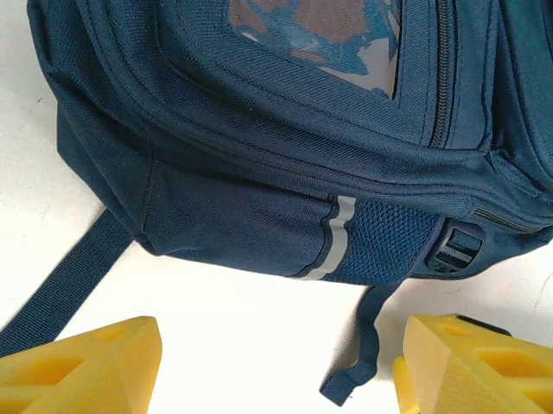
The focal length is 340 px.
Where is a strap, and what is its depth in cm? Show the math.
Pixel: (48, 310)
Endpoints: (47, 278), (79, 306)
Apparent size = √((79 − 47)² + (306 − 278)²) = 43 px
Actual size ≈ 2.3 cm
Depth = focal length × actual size / apparent size = 340 × 2.3 / 43 = 18.2 cm
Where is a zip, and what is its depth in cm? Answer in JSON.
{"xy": [444, 13], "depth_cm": 17.4}
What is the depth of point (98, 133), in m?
0.129
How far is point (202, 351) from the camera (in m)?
0.225
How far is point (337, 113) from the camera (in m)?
0.131
